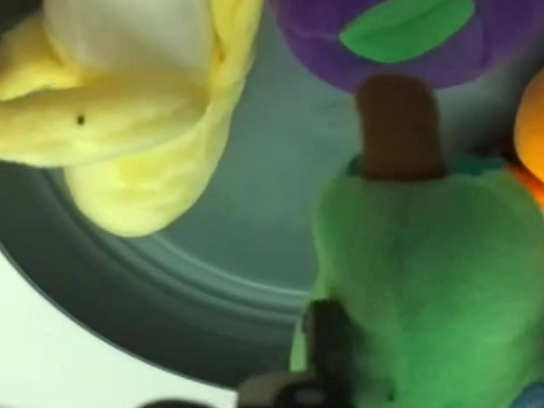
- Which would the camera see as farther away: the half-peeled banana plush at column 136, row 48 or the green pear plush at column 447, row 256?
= half-peeled banana plush
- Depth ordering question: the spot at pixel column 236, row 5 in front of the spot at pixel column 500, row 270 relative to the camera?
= no
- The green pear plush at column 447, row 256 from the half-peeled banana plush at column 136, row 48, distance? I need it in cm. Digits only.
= 10.4
